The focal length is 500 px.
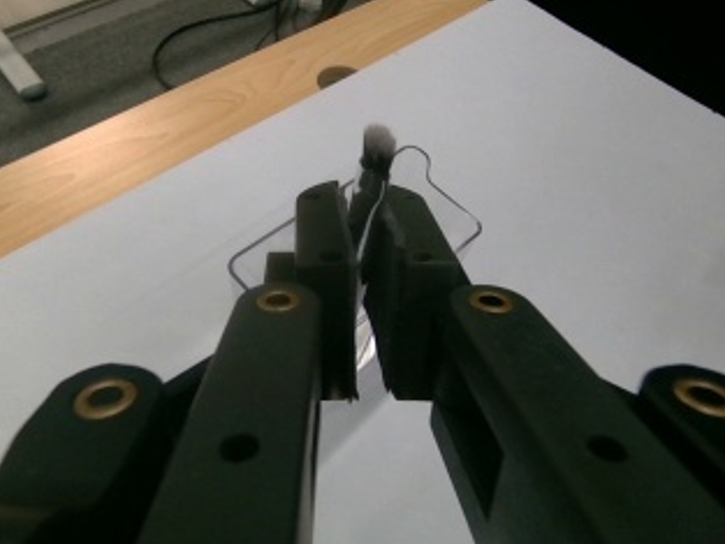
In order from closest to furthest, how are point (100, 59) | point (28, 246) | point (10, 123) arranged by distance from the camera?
point (28, 246), point (10, 123), point (100, 59)

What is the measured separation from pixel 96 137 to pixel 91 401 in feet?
1.38

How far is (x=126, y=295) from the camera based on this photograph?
31.6 centimetres

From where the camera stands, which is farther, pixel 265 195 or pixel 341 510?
pixel 265 195

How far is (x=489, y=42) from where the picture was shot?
52.6 centimetres

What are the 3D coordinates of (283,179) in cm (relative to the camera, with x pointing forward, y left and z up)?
(38.9, 6.2, 7.2)

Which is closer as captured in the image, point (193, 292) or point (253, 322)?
point (253, 322)

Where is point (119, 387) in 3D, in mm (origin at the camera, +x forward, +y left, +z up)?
(63, 32, -15)

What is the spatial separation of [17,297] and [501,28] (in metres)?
0.52

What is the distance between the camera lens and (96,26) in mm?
1472

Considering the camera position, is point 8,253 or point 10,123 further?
point 10,123

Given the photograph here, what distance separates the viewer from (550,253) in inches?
15.27

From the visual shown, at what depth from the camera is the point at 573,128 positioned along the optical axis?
1.540 feet

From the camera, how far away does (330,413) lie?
29.6cm

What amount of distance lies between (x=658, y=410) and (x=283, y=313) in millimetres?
51

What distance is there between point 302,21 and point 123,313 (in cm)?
152.1

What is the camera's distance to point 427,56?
500 mm

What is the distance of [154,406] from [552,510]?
0.05m

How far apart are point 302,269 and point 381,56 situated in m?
0.49

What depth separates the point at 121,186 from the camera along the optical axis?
0.39 metres

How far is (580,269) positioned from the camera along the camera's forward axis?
1.259ft

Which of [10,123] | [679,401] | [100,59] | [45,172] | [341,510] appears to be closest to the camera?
[679,401]

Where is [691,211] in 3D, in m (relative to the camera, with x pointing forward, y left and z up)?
(0.433, -0.271, 0.050)
